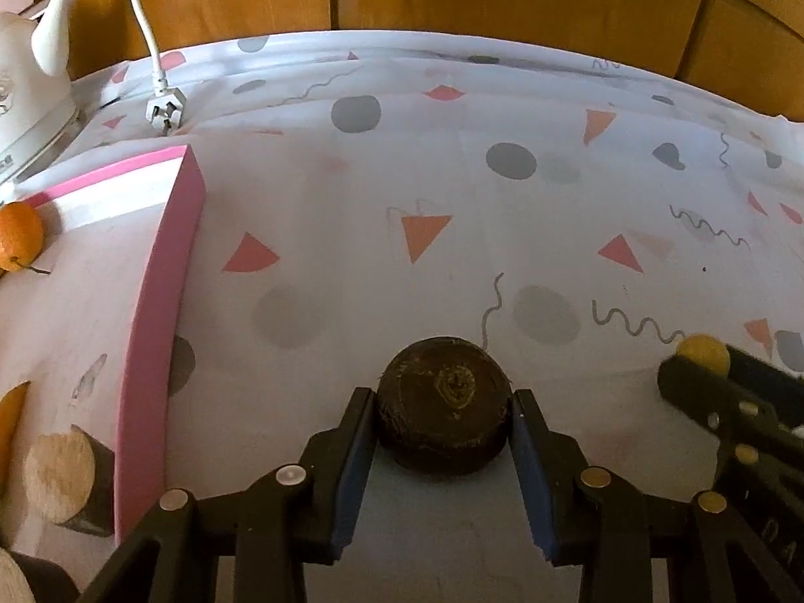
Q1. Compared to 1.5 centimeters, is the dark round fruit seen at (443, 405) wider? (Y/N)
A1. Y.

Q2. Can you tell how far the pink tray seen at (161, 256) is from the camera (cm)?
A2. 12.1 centimeters.

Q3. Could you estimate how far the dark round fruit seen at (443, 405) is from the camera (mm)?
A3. 107 millimeters.

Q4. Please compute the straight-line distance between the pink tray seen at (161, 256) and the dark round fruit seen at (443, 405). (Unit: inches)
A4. 4.4 inches.

